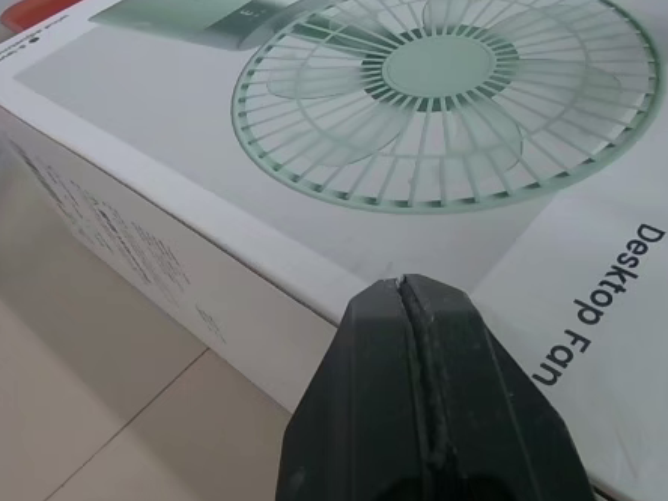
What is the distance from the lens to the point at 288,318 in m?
0.128

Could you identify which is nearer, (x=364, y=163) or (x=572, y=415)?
(x=572, y=415)

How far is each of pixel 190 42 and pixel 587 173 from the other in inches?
5.14

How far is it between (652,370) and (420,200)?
56 millimetres

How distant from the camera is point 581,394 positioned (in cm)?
8.9

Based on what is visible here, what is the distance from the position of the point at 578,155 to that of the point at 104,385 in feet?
0.599

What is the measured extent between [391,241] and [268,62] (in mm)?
81

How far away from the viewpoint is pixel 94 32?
0.208 meters

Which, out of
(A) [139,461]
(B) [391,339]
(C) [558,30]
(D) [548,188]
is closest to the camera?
(B) [391,339]

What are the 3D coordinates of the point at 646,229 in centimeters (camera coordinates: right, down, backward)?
(5.9, -0.4, -10.8)

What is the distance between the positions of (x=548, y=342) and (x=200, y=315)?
0.398 ft

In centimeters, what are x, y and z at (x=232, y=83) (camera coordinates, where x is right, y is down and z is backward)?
(-2.9, -4.7, -17.0)

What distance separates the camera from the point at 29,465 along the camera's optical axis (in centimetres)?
20.8

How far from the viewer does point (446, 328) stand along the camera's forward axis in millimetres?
80

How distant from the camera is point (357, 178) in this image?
0.439ft

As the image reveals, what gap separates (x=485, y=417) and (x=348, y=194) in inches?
2.93

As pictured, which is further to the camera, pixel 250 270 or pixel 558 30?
pixel 558 30

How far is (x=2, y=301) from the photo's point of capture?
10.61 inches

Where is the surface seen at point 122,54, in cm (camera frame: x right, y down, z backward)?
(-6.8, -6.3, -19.4)

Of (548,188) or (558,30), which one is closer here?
(548,188)

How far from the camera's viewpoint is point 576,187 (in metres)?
0.119

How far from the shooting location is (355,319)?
0.083 meters

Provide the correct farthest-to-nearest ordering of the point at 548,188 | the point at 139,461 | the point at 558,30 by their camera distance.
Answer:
the point at 139,461 → the point at 558,30 → the point at 548,188
